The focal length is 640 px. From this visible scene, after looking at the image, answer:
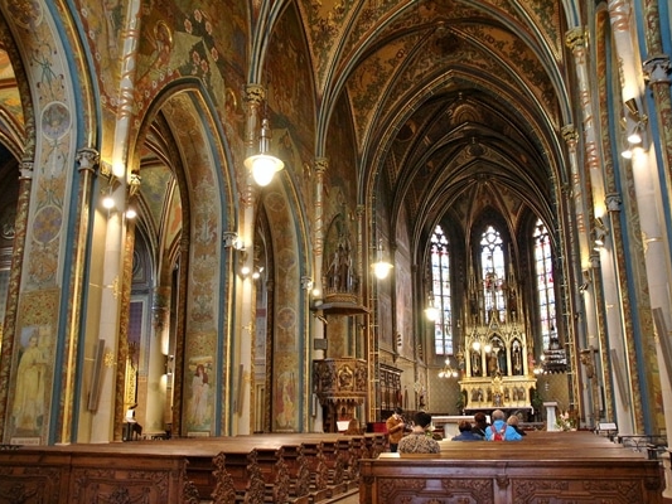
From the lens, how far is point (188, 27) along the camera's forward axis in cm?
1237

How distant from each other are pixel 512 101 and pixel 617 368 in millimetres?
14153

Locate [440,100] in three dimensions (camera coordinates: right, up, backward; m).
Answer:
(4.12, 5.98, -25.17)

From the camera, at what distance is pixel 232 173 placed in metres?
13.6

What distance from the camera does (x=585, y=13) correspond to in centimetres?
1253

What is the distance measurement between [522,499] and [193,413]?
8.44 metres

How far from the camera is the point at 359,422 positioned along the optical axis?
19771 mm

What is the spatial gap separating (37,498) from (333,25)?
614 inches

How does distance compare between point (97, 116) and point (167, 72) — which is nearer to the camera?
point (97, 116)

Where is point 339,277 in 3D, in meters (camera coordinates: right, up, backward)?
(0.11, -0.74, -18.24)

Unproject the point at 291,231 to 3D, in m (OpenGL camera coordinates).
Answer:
(-1.20, 0.56, -17.43)

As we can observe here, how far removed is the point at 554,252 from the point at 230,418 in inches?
943

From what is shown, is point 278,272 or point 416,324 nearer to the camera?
point 278,272

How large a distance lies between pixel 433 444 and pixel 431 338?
28.0 metres

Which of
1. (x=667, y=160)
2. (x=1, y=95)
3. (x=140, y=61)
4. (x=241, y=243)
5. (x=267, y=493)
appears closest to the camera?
(x=667, y=160)

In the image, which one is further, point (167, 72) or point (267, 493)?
point (167, 72)

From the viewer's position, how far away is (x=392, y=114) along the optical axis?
23.1 m

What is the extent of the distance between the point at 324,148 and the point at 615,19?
11799mm

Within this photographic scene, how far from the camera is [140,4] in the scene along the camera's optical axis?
34.1 feet

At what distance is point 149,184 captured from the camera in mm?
22205

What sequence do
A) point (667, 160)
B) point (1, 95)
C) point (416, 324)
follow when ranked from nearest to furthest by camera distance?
point (667, 160) < point (1, 95) < point (416, 324)

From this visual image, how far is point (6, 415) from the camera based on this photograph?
8.61 metres

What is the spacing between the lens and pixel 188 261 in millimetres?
13593
